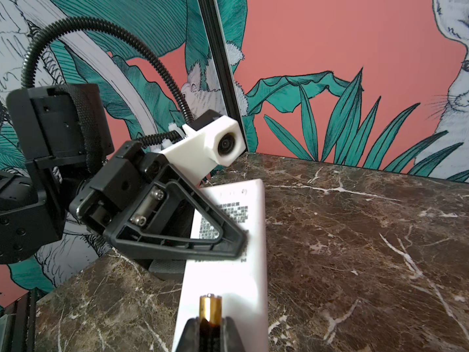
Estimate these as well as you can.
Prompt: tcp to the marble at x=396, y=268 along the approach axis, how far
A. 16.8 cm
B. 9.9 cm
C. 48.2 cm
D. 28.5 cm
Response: A

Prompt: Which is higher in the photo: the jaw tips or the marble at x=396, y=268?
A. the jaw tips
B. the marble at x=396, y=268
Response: B

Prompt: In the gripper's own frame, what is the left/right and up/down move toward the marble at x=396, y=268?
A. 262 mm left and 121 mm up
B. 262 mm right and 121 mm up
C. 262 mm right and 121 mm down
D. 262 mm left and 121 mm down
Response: C

